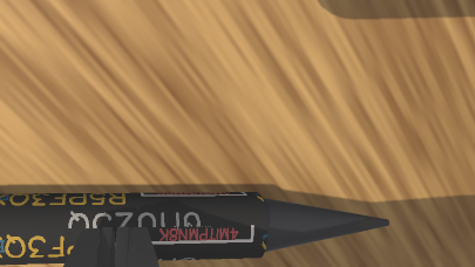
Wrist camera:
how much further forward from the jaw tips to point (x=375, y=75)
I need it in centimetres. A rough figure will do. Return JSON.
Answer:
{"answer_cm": 2}
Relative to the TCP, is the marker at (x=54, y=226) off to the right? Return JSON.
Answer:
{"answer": false}
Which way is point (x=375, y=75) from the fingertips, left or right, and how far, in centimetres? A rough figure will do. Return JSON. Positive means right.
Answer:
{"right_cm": 5}
